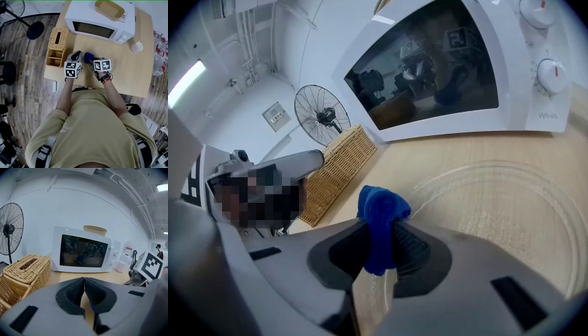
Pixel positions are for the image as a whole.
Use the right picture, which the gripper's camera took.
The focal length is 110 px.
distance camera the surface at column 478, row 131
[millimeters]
137mm
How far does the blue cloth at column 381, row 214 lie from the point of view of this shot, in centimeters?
9.2cm
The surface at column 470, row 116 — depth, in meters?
0.131m
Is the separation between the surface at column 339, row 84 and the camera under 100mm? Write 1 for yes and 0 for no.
0
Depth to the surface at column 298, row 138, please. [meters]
2.236m
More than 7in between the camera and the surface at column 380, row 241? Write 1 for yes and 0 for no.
0
